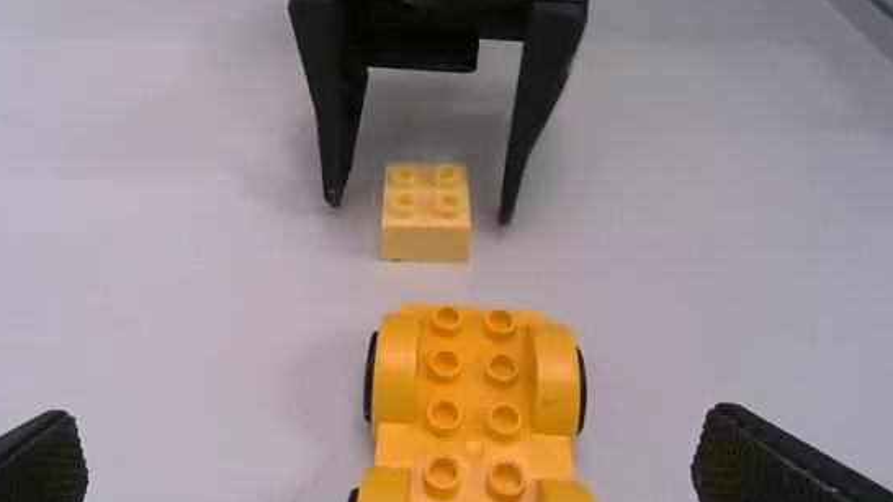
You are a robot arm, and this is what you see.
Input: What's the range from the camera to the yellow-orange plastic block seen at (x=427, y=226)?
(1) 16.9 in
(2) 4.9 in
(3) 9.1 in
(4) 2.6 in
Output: 3
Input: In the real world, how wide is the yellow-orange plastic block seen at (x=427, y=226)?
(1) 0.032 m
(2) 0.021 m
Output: 1
